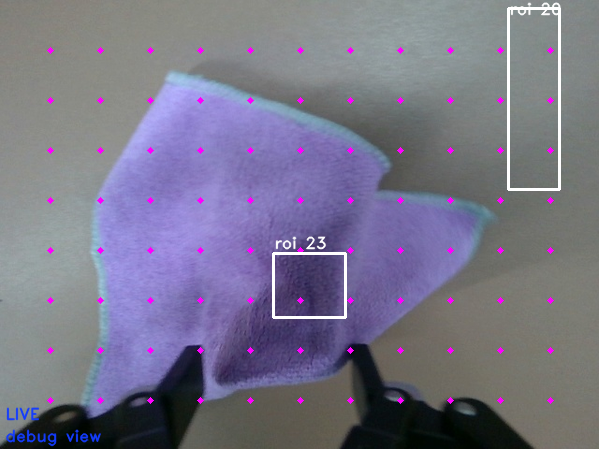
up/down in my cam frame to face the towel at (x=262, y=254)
Up.
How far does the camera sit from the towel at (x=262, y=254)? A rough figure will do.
Approximately 6 inches.
